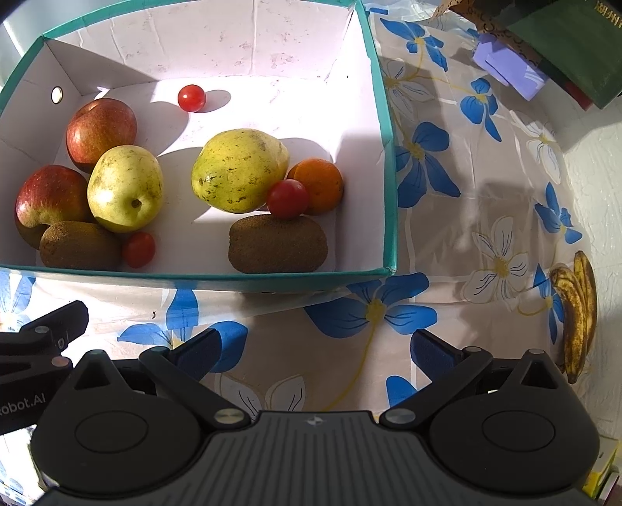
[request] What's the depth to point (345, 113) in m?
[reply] 0.200
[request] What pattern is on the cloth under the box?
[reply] It has blue and white flowers on a pale beige background.
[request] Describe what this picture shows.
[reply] A black robot gripper is in front of an open white box with a teal rim that holds assorted fruit and small tomatoes, on a cloth with a floral print.
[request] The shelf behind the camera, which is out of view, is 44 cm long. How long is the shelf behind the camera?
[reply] 44 cm
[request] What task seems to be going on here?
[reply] Picking or sorting fruit with a gripper
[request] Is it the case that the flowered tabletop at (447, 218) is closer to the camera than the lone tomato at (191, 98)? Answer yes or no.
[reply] No.
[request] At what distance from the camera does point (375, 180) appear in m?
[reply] 0.142
